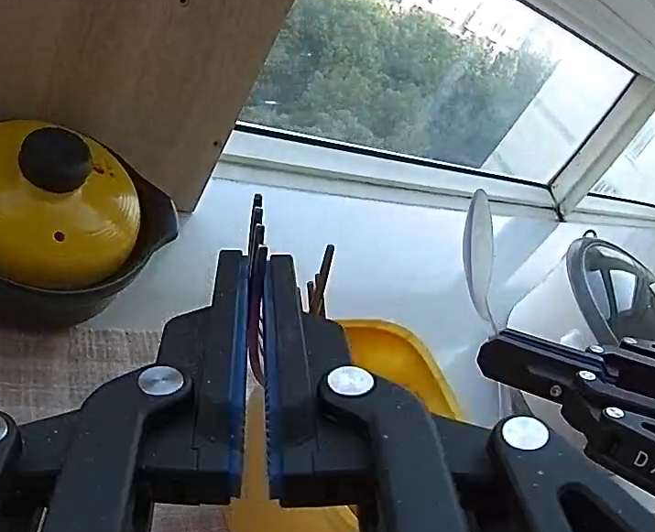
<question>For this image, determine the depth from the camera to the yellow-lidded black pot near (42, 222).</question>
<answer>Roughly 322 millimetres</answer>
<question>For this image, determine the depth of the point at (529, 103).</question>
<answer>Roughly 832 millimetres</answer>
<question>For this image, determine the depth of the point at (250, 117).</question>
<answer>Roughly 642 millimetres</answer>
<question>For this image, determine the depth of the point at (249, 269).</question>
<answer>Roughly 126 millimetres</answer>
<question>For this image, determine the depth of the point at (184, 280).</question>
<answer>Roughly 488 millimetres</answer>
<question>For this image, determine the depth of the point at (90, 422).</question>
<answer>Roughly 74 millimetres</answer>
